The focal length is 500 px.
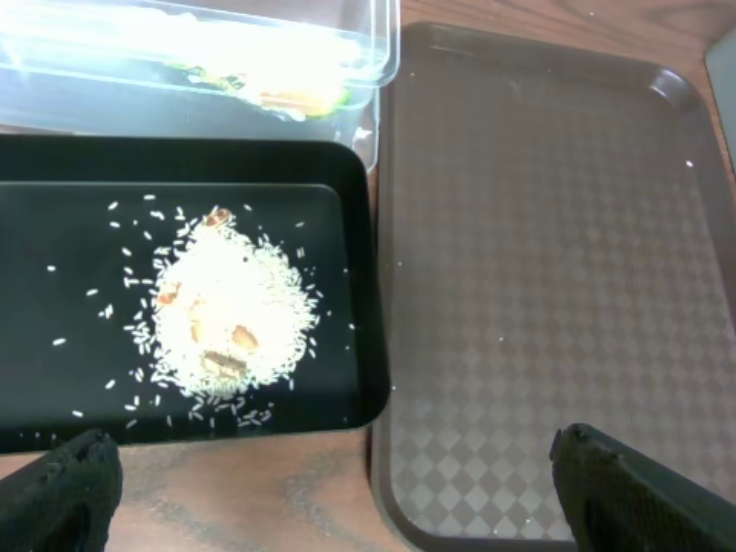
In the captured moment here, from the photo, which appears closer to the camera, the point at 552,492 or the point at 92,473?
the point at 92,473

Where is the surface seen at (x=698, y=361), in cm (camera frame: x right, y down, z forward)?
(24.4, 6.3, 38.3)

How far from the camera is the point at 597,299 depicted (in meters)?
0.382

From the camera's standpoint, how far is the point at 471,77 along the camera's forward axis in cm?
43.3

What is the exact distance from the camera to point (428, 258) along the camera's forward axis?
0.363 m

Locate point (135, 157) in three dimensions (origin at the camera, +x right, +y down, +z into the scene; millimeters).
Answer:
(-153, -78, 316)

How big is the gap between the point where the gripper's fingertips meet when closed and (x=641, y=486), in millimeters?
51

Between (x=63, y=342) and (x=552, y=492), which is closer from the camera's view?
(x=63, y=342)

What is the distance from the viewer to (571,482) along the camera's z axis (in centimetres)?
9.3

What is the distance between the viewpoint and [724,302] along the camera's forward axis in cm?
40.8

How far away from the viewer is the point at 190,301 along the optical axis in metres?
0.310

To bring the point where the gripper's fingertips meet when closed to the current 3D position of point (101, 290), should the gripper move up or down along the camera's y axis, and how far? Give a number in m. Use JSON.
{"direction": "up", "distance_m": 0.025}

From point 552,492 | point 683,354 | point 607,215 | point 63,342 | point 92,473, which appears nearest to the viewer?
point 92,473

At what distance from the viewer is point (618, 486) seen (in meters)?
0.078

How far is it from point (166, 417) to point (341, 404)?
0.106m

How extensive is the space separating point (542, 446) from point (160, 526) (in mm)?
239

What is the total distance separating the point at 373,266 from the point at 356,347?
57 millimetres

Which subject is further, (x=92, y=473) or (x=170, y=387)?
(x=170, y=387)

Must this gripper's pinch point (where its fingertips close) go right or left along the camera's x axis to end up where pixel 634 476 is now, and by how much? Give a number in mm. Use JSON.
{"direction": "right", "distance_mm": 46}

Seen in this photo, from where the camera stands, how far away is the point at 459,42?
0.438m

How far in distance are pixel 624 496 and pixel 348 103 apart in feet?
0.920

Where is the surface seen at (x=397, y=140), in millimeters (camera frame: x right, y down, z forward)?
(23, -107, 394)

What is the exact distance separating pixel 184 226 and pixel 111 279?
5.9cm

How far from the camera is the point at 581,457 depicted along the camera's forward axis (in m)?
0.089

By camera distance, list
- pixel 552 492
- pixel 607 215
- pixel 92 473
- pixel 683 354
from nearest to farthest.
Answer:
pixel 92 473
pixel 552 492
pixel 683 354
pixel 607 215

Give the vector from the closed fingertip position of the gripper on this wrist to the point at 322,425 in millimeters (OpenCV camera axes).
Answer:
(-21, 58, 211)

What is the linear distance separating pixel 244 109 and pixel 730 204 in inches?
15.76
